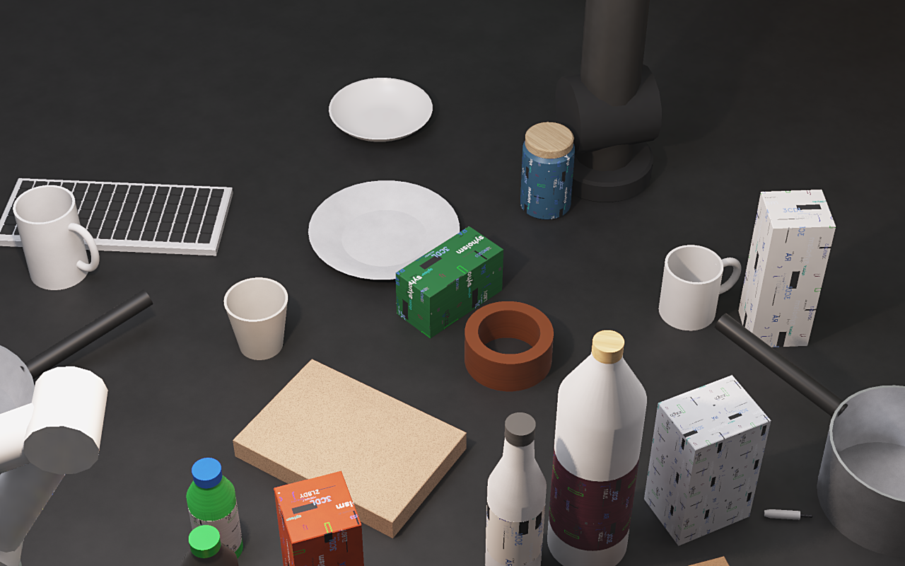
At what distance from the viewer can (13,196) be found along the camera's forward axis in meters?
2.041

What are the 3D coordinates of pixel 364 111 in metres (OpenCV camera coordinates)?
(-0.131, -0.254, 2.204)

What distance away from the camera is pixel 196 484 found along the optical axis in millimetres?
1539

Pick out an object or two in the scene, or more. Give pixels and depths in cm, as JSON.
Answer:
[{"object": "plate", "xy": [380, 227], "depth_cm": 201.2}, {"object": "box", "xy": [449, 281], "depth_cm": 183.3}]

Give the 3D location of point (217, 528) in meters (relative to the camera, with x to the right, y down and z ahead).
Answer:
(-0.247, 0.258, 1.562)

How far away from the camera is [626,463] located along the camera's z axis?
149.1 centimetres

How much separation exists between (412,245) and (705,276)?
0.389m

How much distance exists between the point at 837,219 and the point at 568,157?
1.275ft

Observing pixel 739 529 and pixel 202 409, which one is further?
pixel 202 409

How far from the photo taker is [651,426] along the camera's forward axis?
5.766 feet

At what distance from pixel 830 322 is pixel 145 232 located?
90.3 centimetres

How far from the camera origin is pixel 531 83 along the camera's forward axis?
2265 mm

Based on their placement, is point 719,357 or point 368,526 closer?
point 368,526

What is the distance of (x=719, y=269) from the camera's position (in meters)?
1.856

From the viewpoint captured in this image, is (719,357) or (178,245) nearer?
(719,357)

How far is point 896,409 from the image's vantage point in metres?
1.698

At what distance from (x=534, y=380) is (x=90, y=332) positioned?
1.768ft

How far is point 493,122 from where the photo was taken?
219.3 centimetres
